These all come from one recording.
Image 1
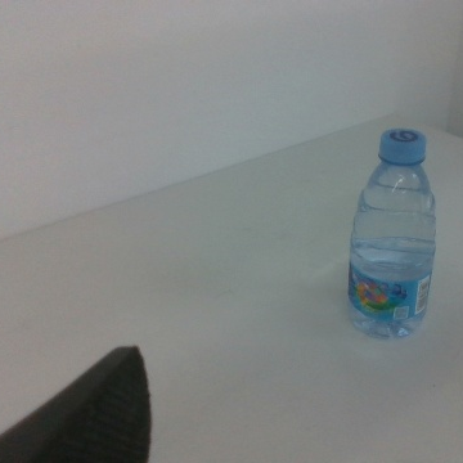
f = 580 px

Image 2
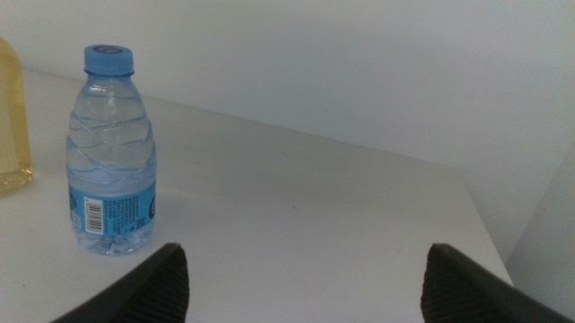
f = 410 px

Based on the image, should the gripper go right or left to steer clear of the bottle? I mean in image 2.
right
